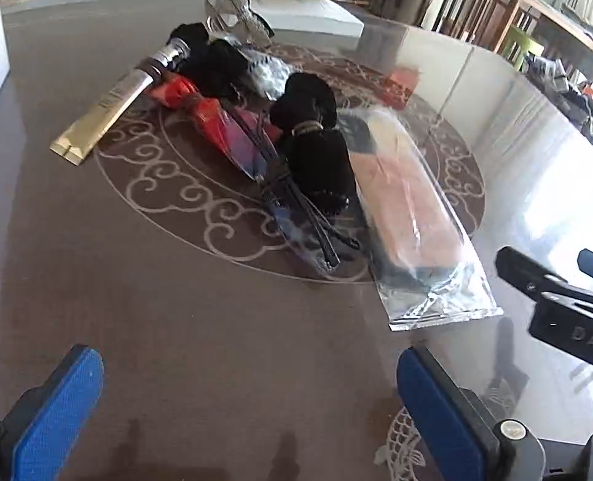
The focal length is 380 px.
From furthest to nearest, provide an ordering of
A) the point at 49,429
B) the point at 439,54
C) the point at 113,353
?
the point at 439,54 > the point at 113,353 > the point at 49,429

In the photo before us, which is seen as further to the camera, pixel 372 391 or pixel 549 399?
pixel 549 399

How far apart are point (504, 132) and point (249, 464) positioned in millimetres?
500

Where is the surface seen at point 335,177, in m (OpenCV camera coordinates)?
(0.024, -0.039, 0.229)

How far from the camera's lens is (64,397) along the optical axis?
7.6cm

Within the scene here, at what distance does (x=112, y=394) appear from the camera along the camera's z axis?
15.2 centimetres

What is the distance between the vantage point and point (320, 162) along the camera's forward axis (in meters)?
0.23

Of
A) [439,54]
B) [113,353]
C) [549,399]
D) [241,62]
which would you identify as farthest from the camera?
[439,54]

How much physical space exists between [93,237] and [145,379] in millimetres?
93

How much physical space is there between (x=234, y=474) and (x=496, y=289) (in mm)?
225

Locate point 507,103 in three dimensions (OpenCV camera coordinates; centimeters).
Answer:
(36.7, -22.8, 54.3)

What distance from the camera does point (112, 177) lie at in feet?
0.76

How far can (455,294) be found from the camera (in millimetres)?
247

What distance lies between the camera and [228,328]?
191 mm

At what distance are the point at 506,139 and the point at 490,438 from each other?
1.572 feet

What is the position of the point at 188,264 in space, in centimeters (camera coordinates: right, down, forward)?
(-6.1, 1.3, 20.8)

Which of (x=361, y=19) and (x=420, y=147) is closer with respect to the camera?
(x=420, y=147)

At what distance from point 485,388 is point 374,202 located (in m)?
0.15

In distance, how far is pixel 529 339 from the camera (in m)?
0.24

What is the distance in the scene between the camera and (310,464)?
0.518 ft

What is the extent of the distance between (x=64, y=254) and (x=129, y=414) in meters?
0.10

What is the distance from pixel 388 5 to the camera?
2354mm

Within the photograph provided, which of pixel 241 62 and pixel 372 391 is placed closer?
pixel 372 391
